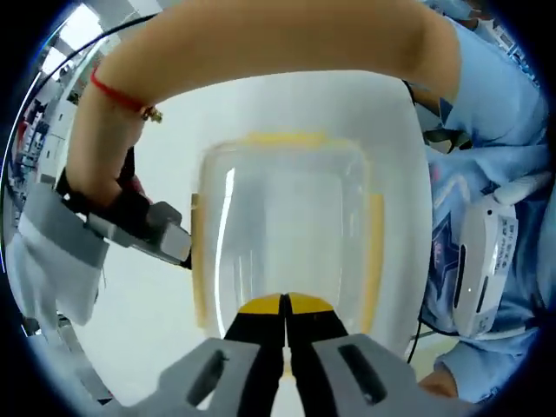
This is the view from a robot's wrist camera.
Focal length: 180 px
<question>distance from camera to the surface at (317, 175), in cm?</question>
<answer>19.9 centimeters.</answer>
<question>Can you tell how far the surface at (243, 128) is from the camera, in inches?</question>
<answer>8.5 inches.</answer>
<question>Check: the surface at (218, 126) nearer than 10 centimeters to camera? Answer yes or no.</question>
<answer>No.</answer>
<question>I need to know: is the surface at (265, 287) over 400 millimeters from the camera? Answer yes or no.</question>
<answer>No.</answer>
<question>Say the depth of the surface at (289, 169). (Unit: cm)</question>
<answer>19.9 centimeters.</answer>
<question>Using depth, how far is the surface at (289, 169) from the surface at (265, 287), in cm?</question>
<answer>13.2 centimeters.</answer>
